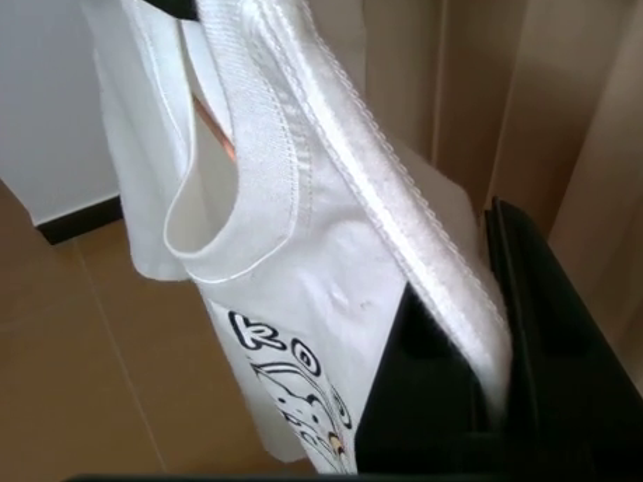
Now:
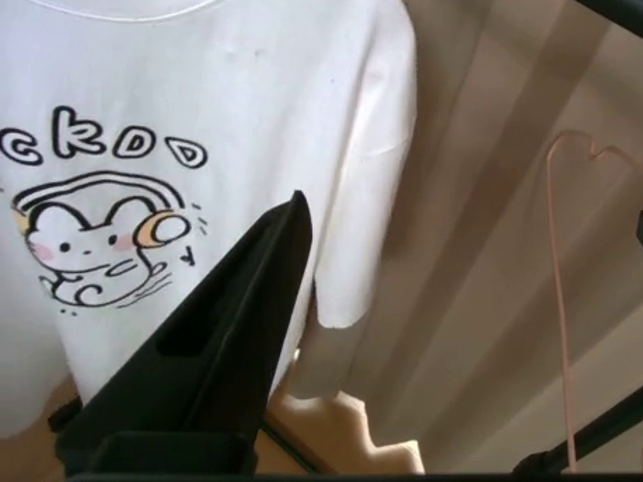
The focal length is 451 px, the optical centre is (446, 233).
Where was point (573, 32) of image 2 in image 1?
out of view
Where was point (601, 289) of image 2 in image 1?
out of view
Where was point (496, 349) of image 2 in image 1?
out of view
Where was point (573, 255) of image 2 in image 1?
out of view
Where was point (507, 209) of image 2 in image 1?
out of view
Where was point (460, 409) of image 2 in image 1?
out of view
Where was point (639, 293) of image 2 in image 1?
out of view
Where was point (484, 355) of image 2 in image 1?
out of view
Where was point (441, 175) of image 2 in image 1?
out of view
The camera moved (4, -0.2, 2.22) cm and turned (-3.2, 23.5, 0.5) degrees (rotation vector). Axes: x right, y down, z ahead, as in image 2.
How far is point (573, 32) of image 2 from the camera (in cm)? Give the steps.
In image 1: out of view, so can't triangulate
Depth by eye ≈ 46.6 cm
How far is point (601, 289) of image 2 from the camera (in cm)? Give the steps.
In image 1: out of view, so can't triangulate
Depth by eye ≈ 60.8 cm
